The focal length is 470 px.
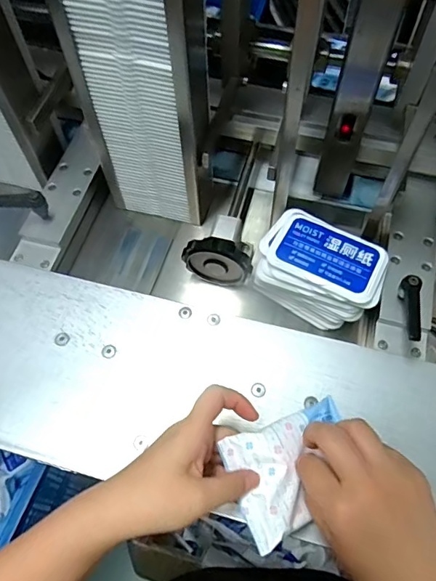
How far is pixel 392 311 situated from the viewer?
47.6 centimetres

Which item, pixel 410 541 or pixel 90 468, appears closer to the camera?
pixel 410 541

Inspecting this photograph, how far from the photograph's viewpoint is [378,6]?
0.390 m

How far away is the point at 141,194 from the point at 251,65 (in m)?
0.200

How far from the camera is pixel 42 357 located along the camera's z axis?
456 millimetres

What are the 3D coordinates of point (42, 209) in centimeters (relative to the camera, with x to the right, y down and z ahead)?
(-19.4, -9.0, 51.7)

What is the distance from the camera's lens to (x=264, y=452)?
0.359 meters

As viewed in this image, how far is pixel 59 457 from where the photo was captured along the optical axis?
411 mm

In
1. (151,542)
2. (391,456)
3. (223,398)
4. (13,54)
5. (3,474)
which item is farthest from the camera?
(3,474)

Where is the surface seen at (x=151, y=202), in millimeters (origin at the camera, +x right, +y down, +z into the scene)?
(-81, -107, 565)

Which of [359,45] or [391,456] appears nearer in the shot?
[391,456]

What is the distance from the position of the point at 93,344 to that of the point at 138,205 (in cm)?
19.7

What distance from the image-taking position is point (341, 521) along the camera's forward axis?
29.5cm

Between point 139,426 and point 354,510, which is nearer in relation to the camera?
point 354,510

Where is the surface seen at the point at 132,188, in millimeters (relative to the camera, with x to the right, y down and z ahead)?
(-101, -120, 550)

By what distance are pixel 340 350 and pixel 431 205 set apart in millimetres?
218

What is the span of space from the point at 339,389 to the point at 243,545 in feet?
2.407

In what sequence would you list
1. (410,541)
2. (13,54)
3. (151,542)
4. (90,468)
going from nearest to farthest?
(410,541)
(90,468)
(13,54)
(151,542)

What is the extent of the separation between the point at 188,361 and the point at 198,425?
0.126 meters

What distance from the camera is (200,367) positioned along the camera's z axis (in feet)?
1.505

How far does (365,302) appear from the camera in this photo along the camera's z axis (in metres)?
0.451

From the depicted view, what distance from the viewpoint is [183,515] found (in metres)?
0.309

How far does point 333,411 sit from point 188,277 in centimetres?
23.0
